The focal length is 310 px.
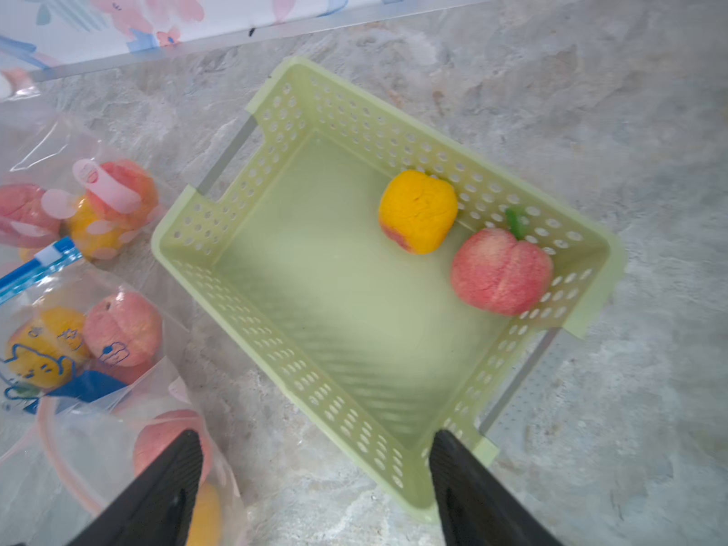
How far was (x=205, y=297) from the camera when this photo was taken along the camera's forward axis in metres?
0.24

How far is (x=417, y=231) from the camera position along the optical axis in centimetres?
27.9

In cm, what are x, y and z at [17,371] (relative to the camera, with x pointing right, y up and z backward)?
(-29.2, -7.8, -21.6)

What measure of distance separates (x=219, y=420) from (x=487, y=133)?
394mm

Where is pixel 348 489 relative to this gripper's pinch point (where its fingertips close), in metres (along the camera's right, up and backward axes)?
(-0.002, -0.134, -0.188)

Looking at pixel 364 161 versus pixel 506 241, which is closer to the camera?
pixel 506 241

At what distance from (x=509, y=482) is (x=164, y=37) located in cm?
63.5

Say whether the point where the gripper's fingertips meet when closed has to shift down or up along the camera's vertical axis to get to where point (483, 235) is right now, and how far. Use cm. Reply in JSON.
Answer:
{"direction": "up", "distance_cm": 8.0}

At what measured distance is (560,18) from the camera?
0.37 metres

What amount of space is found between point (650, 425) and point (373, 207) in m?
0.29

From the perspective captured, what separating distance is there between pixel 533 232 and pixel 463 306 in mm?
84

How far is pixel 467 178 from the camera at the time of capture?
27.4 cm

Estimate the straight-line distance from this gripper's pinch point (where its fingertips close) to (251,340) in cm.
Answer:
16.5

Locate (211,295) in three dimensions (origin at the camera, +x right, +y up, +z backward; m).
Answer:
(-0.136, -0.019, -0.255)

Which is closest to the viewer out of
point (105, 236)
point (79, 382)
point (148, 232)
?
point (79, 382)

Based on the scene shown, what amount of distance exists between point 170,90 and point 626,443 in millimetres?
608

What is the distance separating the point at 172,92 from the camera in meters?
0.39

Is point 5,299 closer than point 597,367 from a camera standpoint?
Yes

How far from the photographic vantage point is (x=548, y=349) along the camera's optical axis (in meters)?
0.23

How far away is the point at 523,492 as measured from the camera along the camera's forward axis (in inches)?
10.86

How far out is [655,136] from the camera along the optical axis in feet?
1.09

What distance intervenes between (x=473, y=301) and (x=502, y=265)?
3.8 cm

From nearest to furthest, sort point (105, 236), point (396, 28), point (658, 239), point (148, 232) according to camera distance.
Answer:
point (105, 236) < point (658, 239) < point (148, 232) < point (396, 28)

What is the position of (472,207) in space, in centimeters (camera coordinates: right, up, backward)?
(9.7, 5.6, -29.9)

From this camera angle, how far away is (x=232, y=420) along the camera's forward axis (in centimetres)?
29.7

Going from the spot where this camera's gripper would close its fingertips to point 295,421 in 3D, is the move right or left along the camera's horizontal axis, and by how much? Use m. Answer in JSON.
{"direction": "left", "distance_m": 0.054}
